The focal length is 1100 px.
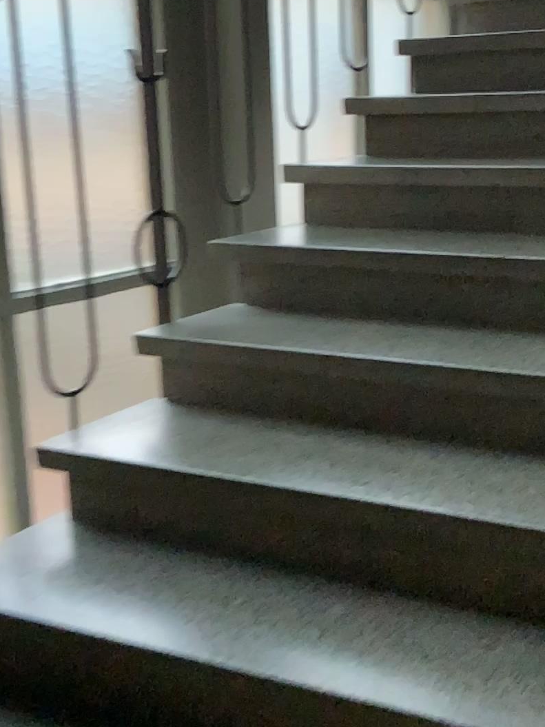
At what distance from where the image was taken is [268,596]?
1.83 metres

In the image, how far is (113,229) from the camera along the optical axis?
3027 mm

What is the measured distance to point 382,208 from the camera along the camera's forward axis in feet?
8.95

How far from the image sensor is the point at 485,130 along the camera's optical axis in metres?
2.82

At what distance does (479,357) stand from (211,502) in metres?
0.56

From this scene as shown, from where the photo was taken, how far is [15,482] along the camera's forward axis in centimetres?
214

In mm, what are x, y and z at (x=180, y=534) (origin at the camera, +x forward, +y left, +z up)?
(2007, 164, -306)

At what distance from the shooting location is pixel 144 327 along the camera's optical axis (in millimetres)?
2873

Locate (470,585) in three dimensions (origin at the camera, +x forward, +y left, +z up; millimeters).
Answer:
(1745, -313, -352)

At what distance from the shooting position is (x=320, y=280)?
250cm

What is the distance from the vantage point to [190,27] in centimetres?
276

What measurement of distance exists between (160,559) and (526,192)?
4.00 ft

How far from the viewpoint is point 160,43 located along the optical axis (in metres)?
2.90

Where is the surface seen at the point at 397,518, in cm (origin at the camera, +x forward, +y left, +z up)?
(177, -20, -25)
